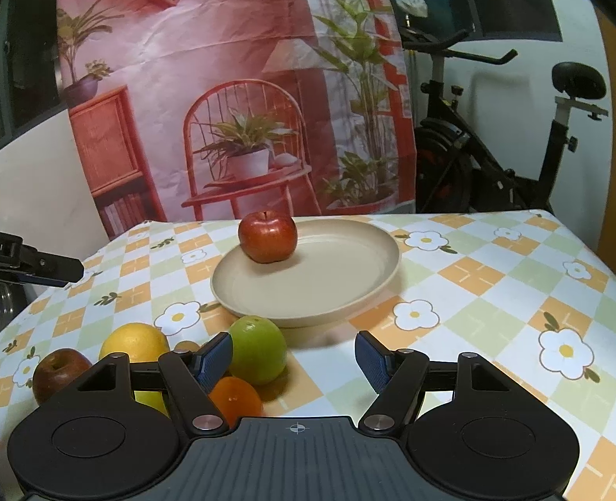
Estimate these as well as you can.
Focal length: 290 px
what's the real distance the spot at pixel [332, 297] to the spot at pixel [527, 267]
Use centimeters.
Best guess: 22.0 centimeters.
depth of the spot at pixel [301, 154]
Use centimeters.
Roughly 98.3 centimeters.
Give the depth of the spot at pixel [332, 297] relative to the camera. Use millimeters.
That's 266 millimeters.
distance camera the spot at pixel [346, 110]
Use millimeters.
The depth is 987 millimeters.
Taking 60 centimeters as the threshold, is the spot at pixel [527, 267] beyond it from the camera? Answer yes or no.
No
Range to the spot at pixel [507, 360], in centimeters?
Around 16.4 centimeters.
